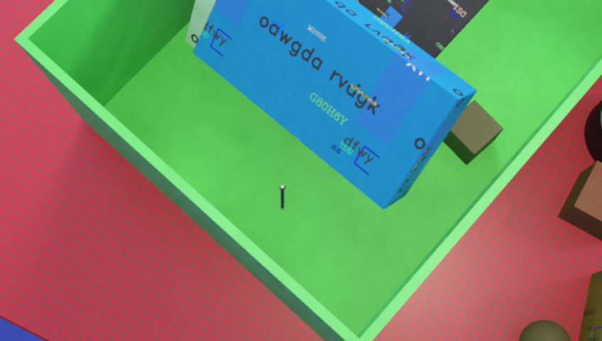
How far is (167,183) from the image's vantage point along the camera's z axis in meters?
0.547

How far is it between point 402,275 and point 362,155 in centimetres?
16.6

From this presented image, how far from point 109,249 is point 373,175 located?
25.5 centimetres

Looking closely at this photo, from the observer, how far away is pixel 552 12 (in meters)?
0.716

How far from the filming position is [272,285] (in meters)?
0.574

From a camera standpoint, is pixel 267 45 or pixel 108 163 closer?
pixel 267 45

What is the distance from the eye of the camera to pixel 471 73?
702mm

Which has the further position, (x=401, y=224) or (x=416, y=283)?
(x=401, y=224)

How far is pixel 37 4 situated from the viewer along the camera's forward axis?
72.3cm

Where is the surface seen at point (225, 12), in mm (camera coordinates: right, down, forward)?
(-52, -109, 558)

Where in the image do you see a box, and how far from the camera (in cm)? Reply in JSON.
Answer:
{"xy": [338, 85], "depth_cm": 52.6}

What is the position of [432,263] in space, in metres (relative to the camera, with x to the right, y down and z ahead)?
(0.080, 0.057, 0.494)

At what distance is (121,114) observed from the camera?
0.694 metres

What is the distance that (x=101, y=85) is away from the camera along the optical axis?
0.664 meters

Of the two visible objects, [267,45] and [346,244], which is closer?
[267,45]

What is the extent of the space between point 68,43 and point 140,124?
12.9 cm

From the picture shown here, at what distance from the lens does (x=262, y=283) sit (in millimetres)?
660

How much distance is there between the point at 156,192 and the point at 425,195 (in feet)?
0.737
